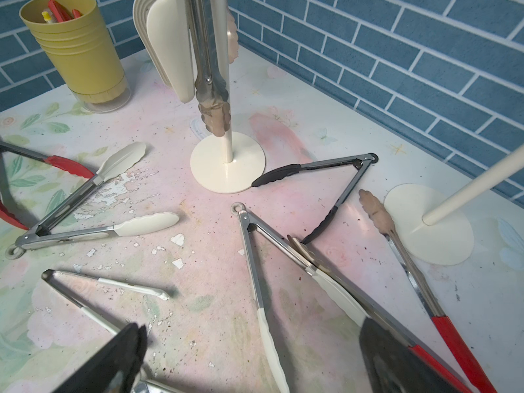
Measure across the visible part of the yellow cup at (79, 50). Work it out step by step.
Real size: about 11.2 cm
Edge pixels: (56, 67), (108, 31)
Size in pixels = sqrt((108 - 56)^2 + (67 - 31)^2) = 63 px
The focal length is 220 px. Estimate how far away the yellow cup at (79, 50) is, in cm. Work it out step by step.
Depth = focal length * real size / size in pixels = 220 * 11.2 / 63 = 39.1 cm
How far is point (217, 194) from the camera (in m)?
0.39
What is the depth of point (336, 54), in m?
0.50
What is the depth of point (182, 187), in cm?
39.3
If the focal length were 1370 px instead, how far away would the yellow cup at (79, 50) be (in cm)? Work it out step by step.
Depth = focal length * real size / size in pixels = 1370 * 11.2 / 63 = 243.6 cm
